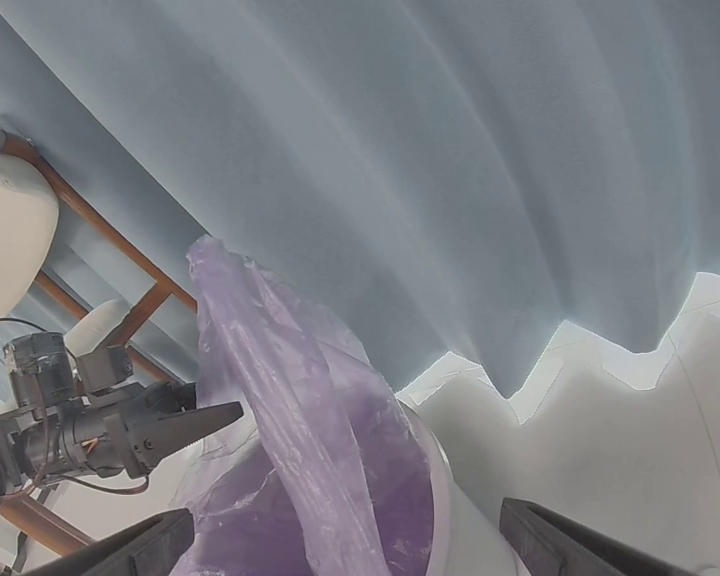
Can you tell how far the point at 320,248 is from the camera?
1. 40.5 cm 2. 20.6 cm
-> 1
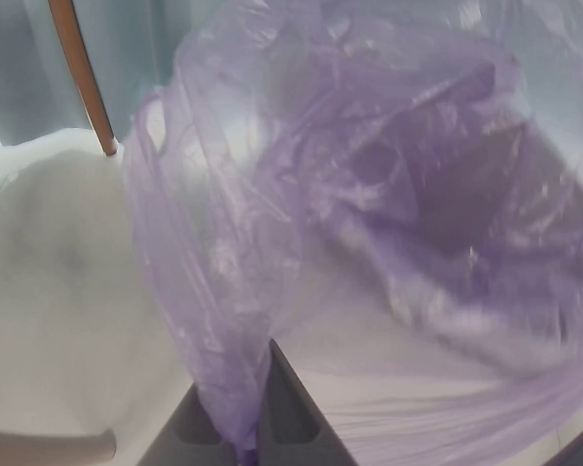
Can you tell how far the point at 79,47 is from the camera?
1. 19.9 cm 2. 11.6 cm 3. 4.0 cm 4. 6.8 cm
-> 1
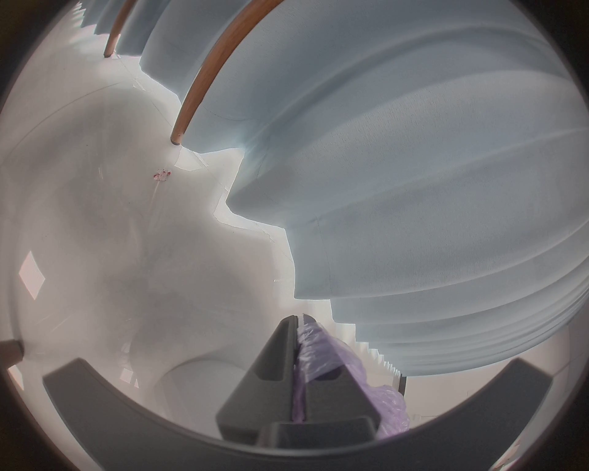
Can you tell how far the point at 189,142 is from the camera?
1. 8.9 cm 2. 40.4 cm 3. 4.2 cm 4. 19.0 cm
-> 4
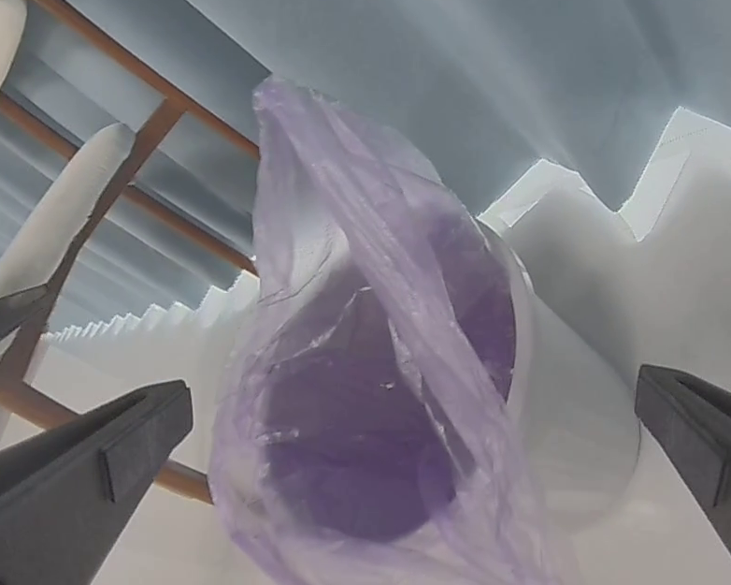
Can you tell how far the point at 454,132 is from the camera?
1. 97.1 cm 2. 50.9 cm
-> 2
